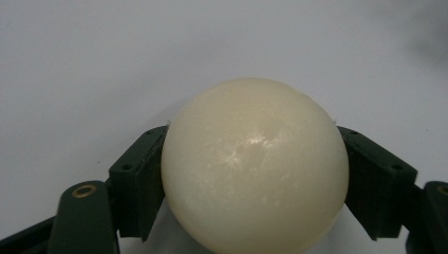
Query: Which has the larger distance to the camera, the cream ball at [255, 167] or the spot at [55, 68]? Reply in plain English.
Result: The spot at [55, 68] is deeper.
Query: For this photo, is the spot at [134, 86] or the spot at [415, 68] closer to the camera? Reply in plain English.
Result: That would be the spot at [134, 86].
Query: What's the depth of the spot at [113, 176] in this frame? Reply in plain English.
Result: I'd estimate 6.5 cm.
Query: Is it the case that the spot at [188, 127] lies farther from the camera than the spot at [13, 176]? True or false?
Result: False
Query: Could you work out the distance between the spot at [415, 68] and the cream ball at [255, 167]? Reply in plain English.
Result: Estimated: 14.8 cm.
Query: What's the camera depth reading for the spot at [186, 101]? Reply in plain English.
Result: It's roughly 12.3 cm from the lens.
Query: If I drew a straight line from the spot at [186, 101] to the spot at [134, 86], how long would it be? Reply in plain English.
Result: Approximately 3.0 cm.
